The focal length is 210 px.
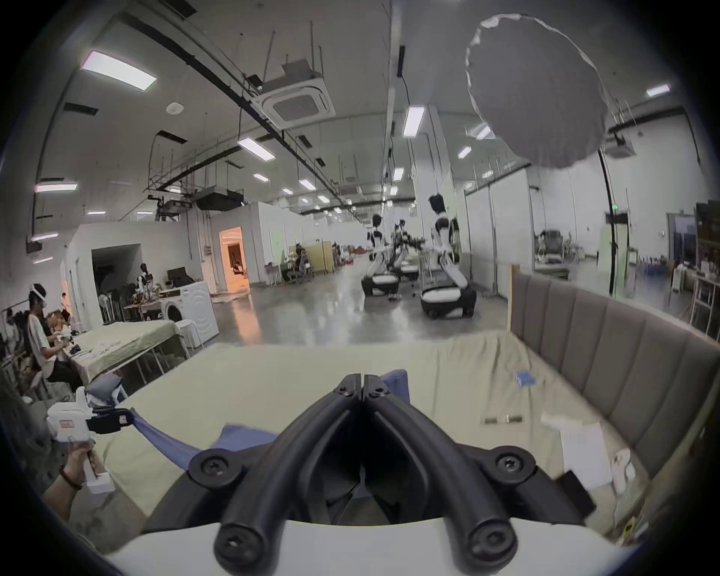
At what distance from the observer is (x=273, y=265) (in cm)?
727.3

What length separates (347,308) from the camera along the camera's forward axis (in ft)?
11.82

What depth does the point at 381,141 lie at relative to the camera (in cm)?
666.9

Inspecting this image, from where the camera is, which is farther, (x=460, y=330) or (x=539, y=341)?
(x=460, y=330)

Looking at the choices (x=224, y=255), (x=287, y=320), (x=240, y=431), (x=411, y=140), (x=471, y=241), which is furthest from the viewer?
(x=224, y=255)

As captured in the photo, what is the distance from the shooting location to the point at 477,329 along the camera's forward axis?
2093 millimetres

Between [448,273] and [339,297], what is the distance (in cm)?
248.4

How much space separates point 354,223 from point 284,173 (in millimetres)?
3874

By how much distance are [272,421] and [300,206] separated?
29.335 ft

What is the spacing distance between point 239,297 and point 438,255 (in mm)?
5659

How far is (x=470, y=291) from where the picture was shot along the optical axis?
2.40 meters

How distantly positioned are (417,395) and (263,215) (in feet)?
25.79

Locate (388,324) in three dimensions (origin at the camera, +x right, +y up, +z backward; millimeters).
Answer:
(360, -462, -2665)

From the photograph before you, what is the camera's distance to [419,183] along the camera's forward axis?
18.231 feet

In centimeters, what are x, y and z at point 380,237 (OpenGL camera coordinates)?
(38.0, 94.0, -386.0)

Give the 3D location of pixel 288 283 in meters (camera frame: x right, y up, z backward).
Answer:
(-2.451, 0.165, -7.085)

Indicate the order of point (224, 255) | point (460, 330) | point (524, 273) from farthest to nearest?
point (224, 255) → point (460, 330) → point (524, 273)

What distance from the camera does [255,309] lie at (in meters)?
4.23

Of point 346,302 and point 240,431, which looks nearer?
point 240,431

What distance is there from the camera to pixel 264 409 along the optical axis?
66.5cm

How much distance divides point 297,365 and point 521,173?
2.96 meters

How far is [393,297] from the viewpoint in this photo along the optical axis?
12.010 feet

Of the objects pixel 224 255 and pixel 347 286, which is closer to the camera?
pixel 347 286
